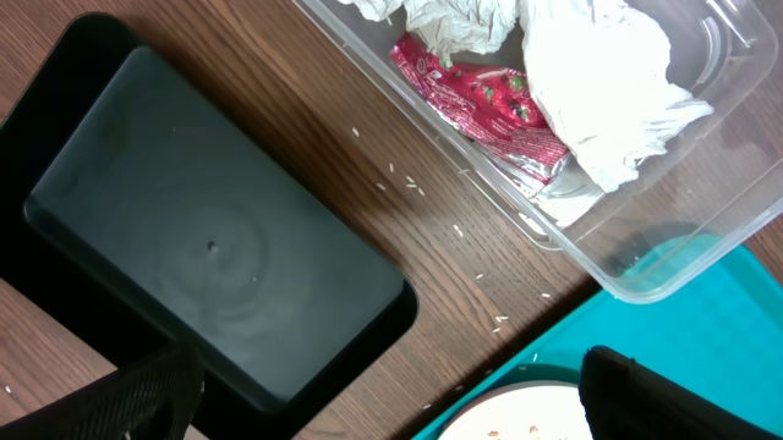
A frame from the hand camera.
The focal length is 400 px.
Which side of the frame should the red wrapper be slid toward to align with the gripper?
left
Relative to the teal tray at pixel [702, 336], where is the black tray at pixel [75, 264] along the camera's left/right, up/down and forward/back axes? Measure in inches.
18.5 inches left, then 2.1 inches up, then 0.3 inches forward
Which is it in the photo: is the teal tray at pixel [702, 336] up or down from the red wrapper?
down
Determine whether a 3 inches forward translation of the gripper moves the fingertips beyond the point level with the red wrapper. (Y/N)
N
